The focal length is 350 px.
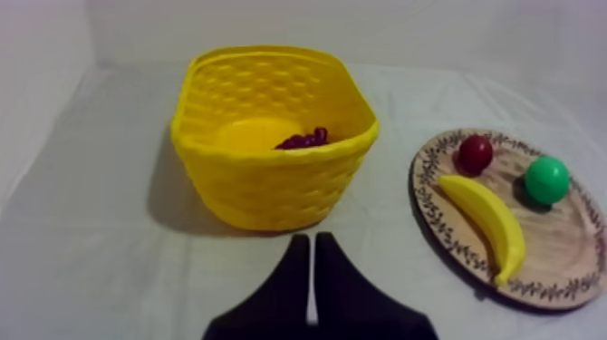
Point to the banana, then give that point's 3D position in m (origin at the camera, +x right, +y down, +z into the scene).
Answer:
(488, 222), at (0.209, 0.059, 0.353)

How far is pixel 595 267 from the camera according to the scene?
0.32m

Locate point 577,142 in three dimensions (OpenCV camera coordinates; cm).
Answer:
(56.2, -5.7, 55.4)

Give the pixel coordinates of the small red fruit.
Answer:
[475, 152]

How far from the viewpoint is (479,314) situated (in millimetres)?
290

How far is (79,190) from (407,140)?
0.46m

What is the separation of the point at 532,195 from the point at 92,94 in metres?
0.73

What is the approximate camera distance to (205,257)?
0.32 m

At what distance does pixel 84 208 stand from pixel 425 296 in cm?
38.5

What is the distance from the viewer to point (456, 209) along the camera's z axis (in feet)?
1.27

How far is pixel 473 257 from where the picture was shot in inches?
13.09

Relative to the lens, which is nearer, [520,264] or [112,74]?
[520,264]

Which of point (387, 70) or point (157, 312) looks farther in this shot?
point (387, 70)

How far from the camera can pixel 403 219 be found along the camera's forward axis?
0.38m

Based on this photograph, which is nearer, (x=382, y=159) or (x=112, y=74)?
(x=382, y=159)

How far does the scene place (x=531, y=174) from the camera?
15.79 inches

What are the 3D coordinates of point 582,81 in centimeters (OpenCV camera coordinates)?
(80.3, -25.9, 74.8)

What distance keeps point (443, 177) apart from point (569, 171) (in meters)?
0.30

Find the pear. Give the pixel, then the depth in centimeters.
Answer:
(547,179), 37.5 centimeters

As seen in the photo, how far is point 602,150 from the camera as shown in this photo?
54.8 cm

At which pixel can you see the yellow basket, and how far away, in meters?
(270, 186), 0.292 meters
